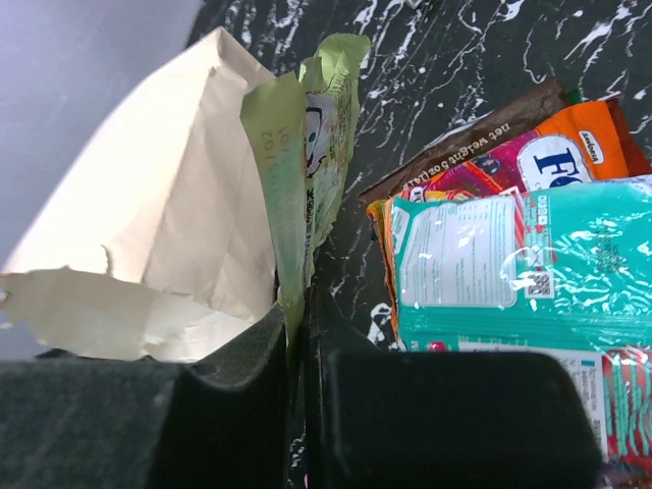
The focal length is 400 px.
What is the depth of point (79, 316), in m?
0.430
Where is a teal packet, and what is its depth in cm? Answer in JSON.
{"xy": [542, 270], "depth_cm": 18.1}
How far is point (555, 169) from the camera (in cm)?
22.0
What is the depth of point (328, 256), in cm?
43.6
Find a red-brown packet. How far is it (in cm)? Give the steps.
Pixel: (546, 99)
Opposite edges: (362, 204), (563, 90)
Size in the image = sqrt((563 - 362)**2 + (204 - 90)**2) = 231 px
True size ~ 16.8 cm
Depth = focal length * true size / size in the image = 400 * 16.8 / 231 = 29.1 cm
